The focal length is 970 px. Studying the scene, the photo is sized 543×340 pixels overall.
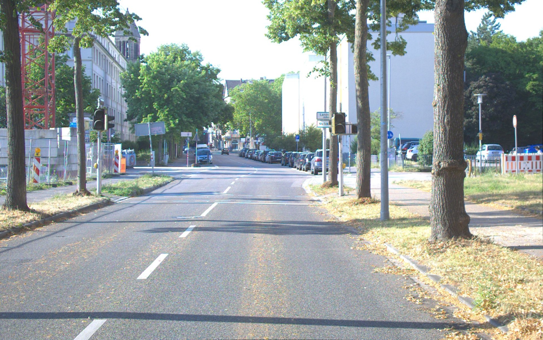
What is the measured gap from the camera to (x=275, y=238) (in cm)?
1780

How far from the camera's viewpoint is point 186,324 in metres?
8.70

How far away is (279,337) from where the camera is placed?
815 centimetres

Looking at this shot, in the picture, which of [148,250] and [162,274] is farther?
[148,250]

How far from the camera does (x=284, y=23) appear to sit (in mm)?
39903

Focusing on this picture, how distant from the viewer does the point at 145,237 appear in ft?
58.6

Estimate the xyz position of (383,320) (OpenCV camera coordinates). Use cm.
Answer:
(106, 142, 903)

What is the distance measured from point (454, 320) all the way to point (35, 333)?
3833 mm

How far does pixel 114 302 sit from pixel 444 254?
18.5ft

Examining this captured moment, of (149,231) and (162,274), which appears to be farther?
(149,231)

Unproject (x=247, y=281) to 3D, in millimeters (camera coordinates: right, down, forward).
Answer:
(-274, 1379, 11746)

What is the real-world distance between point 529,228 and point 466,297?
859 cm

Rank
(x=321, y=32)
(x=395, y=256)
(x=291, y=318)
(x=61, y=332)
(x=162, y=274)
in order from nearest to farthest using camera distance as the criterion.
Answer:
(x=61, y=332), (x=291, y=318), (x=162, y=274), (x=395, y=256), (x=321, y=32)

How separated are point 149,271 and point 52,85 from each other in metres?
46.2

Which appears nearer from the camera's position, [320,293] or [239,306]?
[239,306]

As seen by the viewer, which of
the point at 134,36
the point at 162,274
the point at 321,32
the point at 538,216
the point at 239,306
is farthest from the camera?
the point at 321,32

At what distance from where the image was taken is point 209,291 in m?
10.8

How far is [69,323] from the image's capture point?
28.7 feet

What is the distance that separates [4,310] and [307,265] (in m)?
5.05

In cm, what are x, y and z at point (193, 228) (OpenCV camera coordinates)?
(-156, 125, 1989)

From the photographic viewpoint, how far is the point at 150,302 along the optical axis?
32.9ft

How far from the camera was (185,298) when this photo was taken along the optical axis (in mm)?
10297

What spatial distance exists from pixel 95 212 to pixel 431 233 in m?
11.3
